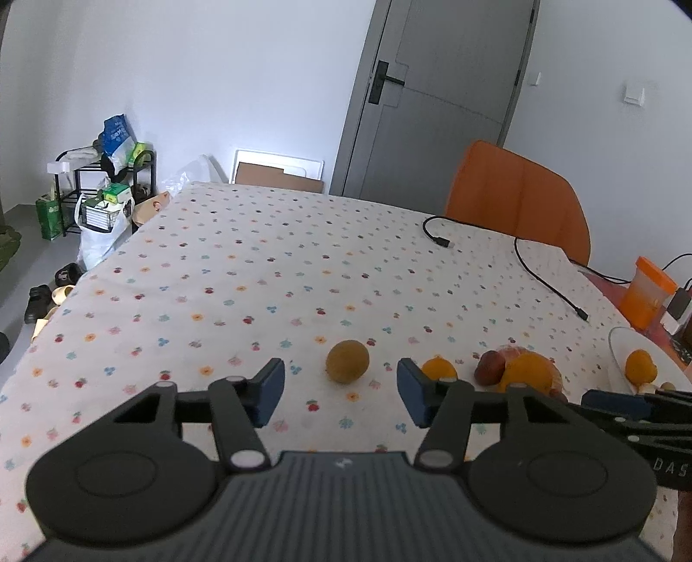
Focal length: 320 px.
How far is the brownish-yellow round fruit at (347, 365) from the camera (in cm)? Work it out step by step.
Physical size ~ 2.7 cm
Opposite edges: (347, 340), (347, 383)
Size in the image = 383 - 340 = 43 px
Depth = focal length * physical size / size in the image = 320 * 2.7 / 43 = 20.1 cm
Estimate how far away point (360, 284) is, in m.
0.300
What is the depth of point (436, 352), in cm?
24.3
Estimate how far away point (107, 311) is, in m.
0.192
